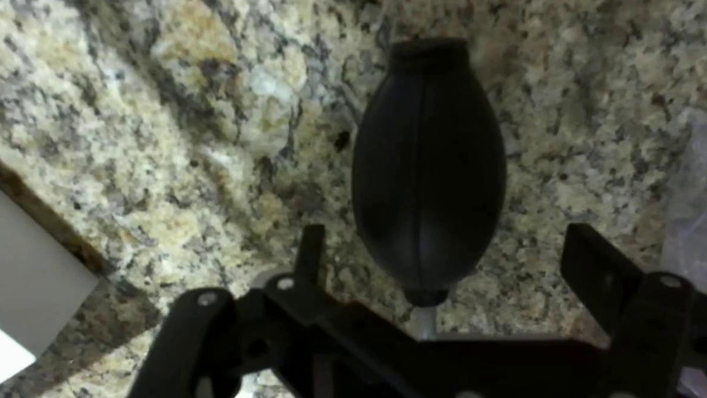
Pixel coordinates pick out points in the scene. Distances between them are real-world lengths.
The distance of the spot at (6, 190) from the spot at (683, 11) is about 26.5 cm.
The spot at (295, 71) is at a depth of 16.0 cm.
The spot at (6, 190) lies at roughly 17.2 cm from the camera.
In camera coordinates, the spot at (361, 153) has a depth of 14.4 cm.
